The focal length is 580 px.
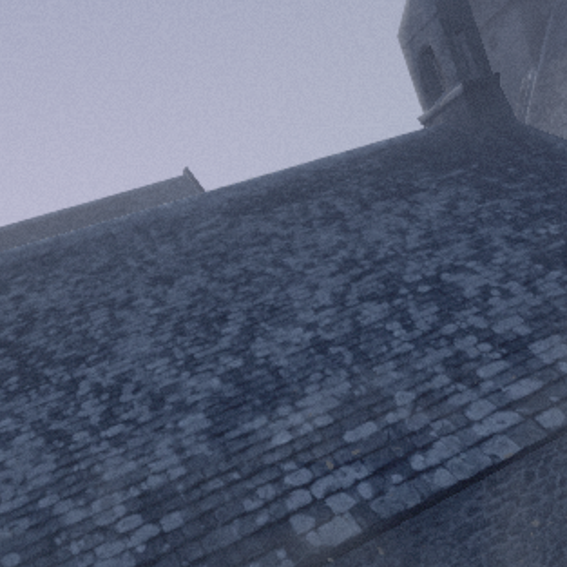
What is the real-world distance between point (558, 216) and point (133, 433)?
9.99 m

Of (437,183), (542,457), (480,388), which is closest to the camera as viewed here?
(542,457)

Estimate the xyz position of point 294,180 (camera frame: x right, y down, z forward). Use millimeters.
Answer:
(238, -2388, 14692)

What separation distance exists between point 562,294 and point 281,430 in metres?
5.96

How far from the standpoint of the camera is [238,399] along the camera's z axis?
8760mm

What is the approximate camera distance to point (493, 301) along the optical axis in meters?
10.6

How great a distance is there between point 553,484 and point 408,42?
44.0 ft

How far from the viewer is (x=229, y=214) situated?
13.5 m

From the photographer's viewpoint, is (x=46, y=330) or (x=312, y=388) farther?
(x=46, y=330)

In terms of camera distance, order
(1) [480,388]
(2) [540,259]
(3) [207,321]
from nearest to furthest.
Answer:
1. (1) [480,388]
2. (3) [207,321]
3. (2) [540,259]

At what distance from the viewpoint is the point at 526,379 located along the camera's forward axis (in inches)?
357

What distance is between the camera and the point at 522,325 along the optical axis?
33.2 feet

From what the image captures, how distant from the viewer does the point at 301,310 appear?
10.5m

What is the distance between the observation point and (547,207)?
13.3 meters

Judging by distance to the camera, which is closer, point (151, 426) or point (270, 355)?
point (151, 426)

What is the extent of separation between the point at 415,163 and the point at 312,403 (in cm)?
840

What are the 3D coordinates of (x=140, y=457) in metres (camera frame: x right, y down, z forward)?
(-2.03, 2.49, 7.87)

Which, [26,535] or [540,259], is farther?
[540,259]

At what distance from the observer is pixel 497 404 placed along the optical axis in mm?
8654

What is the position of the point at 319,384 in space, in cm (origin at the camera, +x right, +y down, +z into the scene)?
(56, 164, 900)

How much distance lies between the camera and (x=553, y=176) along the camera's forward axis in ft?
47.2

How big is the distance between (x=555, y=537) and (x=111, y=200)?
22434 mm

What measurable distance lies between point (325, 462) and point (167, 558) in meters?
2.47
